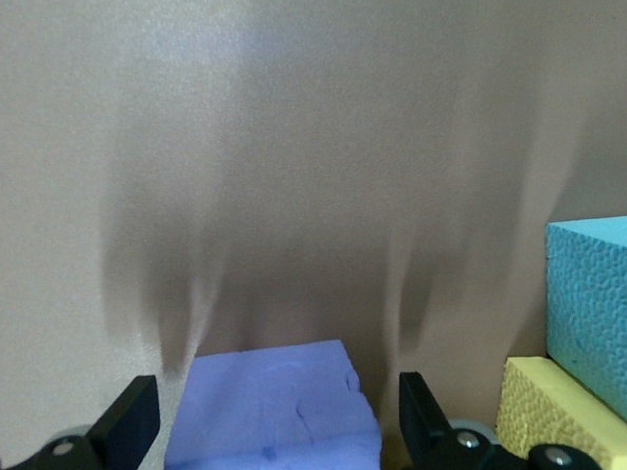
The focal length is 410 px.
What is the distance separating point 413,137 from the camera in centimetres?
15.5

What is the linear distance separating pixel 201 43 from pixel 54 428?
158 mm

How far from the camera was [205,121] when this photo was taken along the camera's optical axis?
5.71 inches

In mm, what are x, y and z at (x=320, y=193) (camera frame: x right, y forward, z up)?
(2, 154, 16)

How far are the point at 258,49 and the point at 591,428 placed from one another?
168 mm

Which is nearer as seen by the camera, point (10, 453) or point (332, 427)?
point (332, 427)

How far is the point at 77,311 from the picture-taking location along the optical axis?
5.97 inches

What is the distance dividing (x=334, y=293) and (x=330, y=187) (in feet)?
0.14

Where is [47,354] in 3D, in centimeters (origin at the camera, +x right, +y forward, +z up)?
(-10.1, 15.4, -4.5)

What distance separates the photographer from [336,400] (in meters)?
0.13

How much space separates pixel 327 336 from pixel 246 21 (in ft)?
0.40

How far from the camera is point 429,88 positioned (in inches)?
6.00

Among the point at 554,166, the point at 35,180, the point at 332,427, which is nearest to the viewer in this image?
the point at 332,427

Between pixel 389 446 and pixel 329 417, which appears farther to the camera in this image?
pixel 389 446

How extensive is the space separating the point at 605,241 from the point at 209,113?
14.2cm

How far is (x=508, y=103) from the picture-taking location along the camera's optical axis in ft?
0.52

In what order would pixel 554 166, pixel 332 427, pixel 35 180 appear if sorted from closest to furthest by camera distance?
pixel 332 427
pixel 35 180
pixel 554 166

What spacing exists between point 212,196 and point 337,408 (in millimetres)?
84

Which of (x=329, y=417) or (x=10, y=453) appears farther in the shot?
(x=10, y=453)

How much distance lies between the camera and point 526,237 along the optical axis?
0.17m

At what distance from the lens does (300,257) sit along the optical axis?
0.16 meters

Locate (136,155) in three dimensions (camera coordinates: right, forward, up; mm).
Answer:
(-63, 144, 29)

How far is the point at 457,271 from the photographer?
0.548 ft
